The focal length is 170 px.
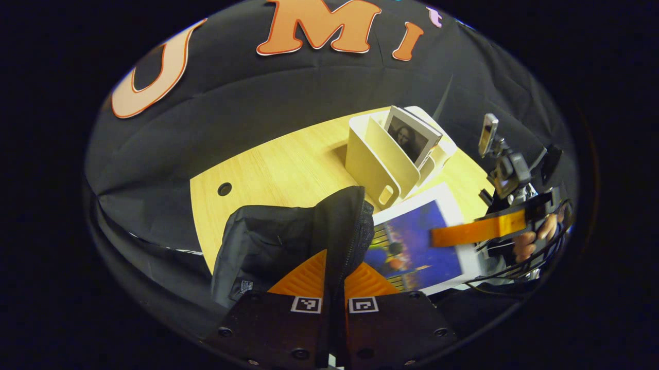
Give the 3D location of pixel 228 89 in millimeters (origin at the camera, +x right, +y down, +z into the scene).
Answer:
(-271, -305, 306)

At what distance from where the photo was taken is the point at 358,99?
1.974 feet

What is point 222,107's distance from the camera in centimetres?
34.5

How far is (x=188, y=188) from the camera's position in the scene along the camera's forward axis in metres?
0.493

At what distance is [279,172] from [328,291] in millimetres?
489

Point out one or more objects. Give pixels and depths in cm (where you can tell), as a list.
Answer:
- wooden table (288,165): 54.1 cm
- blue cover (412,246)
- cream bookshelf (371,159): 38.7 cm
- black schoolbag (278,241): 30.8 cm

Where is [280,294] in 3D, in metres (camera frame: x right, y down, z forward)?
(-0.026, 0.064, 0.067)

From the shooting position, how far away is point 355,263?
10.9cm

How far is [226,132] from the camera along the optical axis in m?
0.436

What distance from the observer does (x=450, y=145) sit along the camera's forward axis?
433mm

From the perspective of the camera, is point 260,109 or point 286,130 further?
point 286,130

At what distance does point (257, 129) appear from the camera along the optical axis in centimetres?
50.2

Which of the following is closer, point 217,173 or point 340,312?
point 340,312

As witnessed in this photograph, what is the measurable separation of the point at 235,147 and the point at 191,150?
16.8 cm

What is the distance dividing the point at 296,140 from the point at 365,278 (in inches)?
24.13

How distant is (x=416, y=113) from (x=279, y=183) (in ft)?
1.838

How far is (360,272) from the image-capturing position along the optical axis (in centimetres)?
10.0

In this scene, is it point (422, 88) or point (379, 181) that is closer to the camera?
point (379, 181)
